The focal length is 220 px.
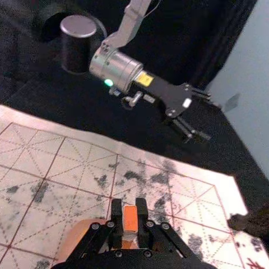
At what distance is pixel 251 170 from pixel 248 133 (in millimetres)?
147

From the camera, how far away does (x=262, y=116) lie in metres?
0.604

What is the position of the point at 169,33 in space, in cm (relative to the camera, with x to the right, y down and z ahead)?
(12.7, -37.1, 81.6)

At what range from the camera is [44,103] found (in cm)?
45.2

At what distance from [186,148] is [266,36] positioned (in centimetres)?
45.2

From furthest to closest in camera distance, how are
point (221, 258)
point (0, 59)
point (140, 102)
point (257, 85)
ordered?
1. point (0, 59)
2. point (257, 85)
3. point (140, 102)
4. point (221, 258)

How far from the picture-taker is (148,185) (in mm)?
371

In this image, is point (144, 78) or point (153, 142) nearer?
point (144, 78)

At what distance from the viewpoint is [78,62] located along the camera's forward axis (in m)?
0.368

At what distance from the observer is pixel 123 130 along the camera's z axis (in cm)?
47.0

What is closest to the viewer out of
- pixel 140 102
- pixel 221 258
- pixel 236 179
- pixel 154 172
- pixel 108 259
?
pixel 108 259

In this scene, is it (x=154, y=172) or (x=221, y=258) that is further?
(x=154, y=172)

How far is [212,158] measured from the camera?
510 millimetres

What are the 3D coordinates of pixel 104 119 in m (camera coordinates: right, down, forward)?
(-0.066, -0.034, 0.480)

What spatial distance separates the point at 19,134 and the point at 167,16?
0.666 meters

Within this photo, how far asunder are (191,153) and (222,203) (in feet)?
0.430

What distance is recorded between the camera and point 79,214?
0.281m

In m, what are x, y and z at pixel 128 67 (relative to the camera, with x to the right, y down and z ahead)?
(-0.010, -0.107, 0.350)

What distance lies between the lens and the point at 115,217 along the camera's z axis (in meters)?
0.150

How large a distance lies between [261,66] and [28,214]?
0.708 metres

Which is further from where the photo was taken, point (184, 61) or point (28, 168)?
point (184, 61)

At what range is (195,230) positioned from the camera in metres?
0.330

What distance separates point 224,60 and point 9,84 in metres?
0.824
